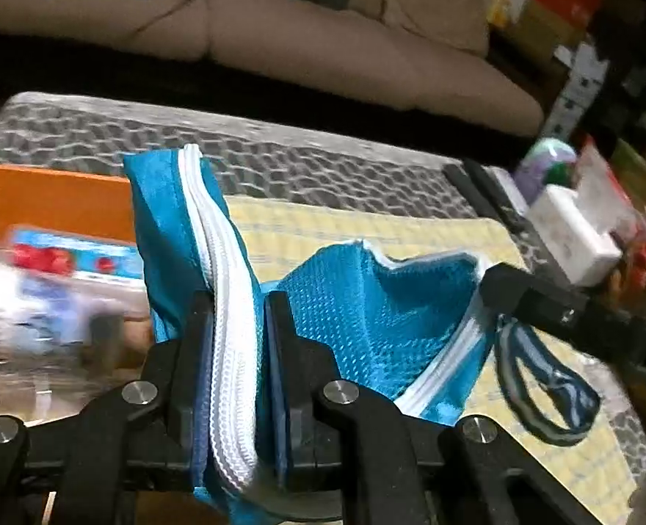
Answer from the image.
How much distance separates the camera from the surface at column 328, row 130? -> about 123.5 centimetres
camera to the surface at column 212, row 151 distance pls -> about 56.4 centimetres
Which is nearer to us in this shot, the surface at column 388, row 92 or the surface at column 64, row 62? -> the surface at column 64, row 62
